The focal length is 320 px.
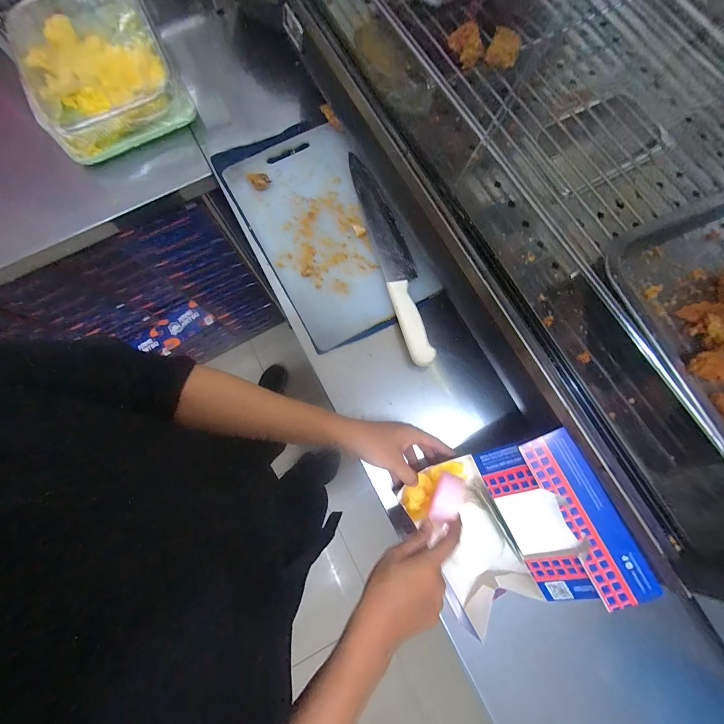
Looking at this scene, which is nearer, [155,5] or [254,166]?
[254,166]

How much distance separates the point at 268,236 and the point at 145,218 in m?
0.24

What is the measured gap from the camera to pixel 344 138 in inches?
19.92

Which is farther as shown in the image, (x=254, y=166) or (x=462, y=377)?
(x=254, y=166)

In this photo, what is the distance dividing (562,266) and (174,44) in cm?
94.3

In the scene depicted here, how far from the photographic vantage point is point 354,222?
490mm

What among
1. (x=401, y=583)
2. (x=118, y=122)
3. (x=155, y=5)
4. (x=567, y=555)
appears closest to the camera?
(x=401, y=583)

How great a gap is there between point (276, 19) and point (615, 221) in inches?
27.24

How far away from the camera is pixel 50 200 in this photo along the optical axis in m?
0.85

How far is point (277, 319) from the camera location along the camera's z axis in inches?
46.79

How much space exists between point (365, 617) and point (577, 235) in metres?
0.45

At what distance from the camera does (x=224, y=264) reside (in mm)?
769

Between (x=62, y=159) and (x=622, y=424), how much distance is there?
4.301 feet

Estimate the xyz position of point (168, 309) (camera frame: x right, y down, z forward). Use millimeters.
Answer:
(-603, -163, 985)

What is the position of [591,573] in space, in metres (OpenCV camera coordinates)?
(0.227, 0.210, 0.313)

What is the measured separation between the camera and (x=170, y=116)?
0.50 m

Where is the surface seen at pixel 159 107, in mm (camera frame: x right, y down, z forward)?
(-311, -391, 485)

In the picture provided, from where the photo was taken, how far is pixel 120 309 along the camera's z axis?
2.946ft

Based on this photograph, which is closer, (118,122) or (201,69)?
(118,122)

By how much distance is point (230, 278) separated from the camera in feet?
2.71

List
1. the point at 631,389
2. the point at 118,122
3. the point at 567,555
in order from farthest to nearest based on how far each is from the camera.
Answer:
the point at 118,122, the point at 631,389, the point at 567,555

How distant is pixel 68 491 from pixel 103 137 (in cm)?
52.2

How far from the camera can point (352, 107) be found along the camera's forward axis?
1.506 ft
